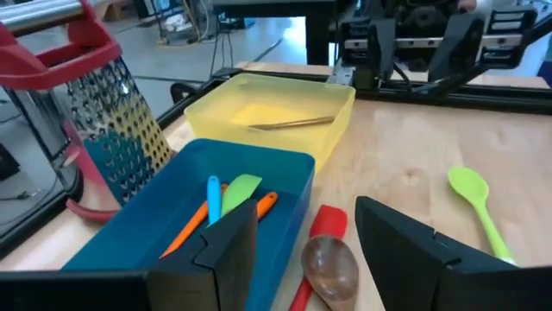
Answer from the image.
Query: Find the distance between point (317, 111) and the camera. Report lengths in centimetres.
Result: 54.8 centimeters
Query: At what distance from the camera does point (375, 193) appear? Report lengths in centimetres.
Result: 37.9 centimeters
Query: From the camera's viewpoint, is point (410, 22) closer in than point (155, 227)? Reply YES or NO.
Result: YES
Query: How far does point (134, 245) lie from the point of view of this shot? Report lengths in centimetres.
Result: 32.1 centimeters
